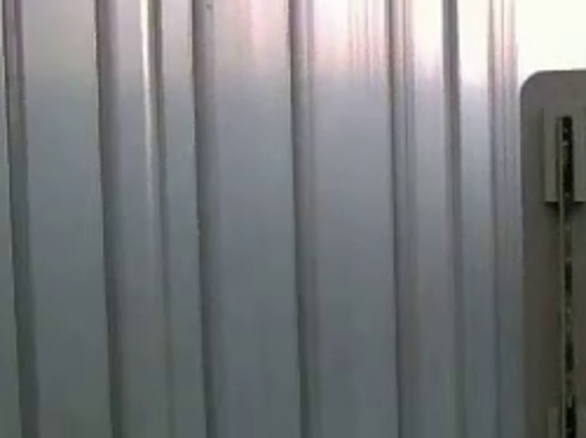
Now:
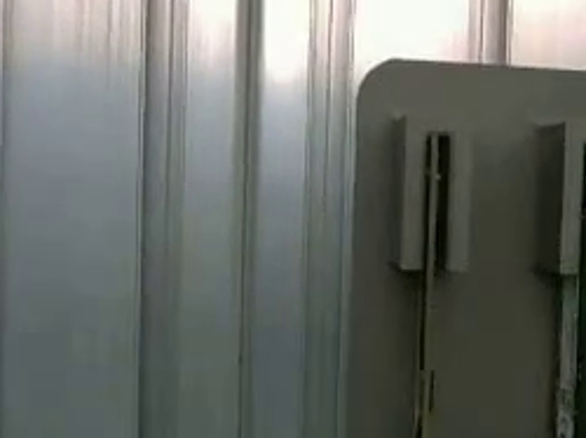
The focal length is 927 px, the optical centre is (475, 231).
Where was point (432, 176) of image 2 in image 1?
[561, 144]
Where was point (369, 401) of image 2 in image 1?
[534, 291]
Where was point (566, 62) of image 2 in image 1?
out of view
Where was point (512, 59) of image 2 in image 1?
out of view
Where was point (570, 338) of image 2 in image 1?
out of view
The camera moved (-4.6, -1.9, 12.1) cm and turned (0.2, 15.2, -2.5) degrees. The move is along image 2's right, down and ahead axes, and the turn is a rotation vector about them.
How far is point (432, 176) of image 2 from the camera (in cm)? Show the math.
Match in image 1: (561, 144)
Lens distortion: small
Corrected for the turn = (561, 144) rotated by (-0.2, -15.2, 2.5) degrees = (317, 145)
Disparity in x = 317 - 432 = -115 px
Pixels from centre = 317 - 475 = -158 px
Depth = (focal length * move right - pixels from centre * move ahead) / disparity = (927 * (-4.6) - (-158) * 12.1) / (-115) = (-4264.2 - (-1911.8)) / (-115) = -2352.4 / (-115) = 20.5 cm
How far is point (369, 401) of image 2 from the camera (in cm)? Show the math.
Match in image 1: (534, 291)
Lens distortion: small
Corrected for the turn = (534, 291) rotated by (-0.2, -15.2, 2.5) degrees = (283, 293)
Disparity in y = 293 - 401 = -108 px
Pixels from centre = 293 - 231 = 62 px
Depth = (focal length * move down - pixels from centre * move ahead) / disparity = (927 * (-1.9) - 62 * 12.1) / (-108) = (-1761.3 - 750.2) / (-108) = -2511.5 / (-108) = 23.3 cm
